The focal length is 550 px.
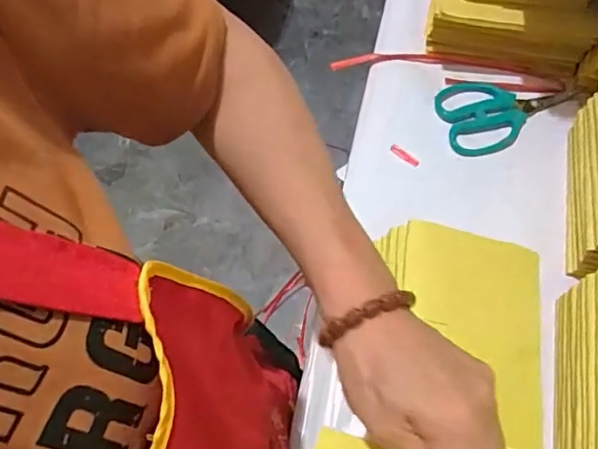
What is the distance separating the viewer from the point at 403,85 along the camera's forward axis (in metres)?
0.630

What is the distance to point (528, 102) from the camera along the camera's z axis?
0.568 m

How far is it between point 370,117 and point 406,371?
0.477 m

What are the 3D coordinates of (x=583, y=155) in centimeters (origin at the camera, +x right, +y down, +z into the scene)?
(26.1, -6.3, 48.8)

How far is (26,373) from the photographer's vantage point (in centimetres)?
16.6

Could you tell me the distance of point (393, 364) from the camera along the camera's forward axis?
0.258 meters

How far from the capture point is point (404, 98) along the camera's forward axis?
2.115 feet

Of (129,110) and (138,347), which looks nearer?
(138,347)

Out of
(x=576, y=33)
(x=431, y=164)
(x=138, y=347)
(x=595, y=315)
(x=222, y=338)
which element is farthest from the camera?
(x=431, y=164)

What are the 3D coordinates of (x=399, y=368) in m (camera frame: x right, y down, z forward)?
(0.048, 0.068, 0.256)

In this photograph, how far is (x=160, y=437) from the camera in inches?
7.39

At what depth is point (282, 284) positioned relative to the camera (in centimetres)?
144.4

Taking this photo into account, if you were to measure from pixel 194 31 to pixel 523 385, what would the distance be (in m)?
0.330

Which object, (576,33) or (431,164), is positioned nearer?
(576,33)

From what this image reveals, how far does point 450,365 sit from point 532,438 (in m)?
0.179

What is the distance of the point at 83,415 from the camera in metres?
0.179

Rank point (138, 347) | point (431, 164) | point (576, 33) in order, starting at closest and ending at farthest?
point (138, 347), point (576, 33), point (431, 164)

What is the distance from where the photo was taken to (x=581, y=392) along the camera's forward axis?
16.28 inches

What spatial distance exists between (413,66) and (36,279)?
512mm

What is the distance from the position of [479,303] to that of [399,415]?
0.665 feet

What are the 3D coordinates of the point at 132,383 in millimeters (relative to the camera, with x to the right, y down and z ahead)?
(-57, 55, 193)

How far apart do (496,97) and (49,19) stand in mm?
471
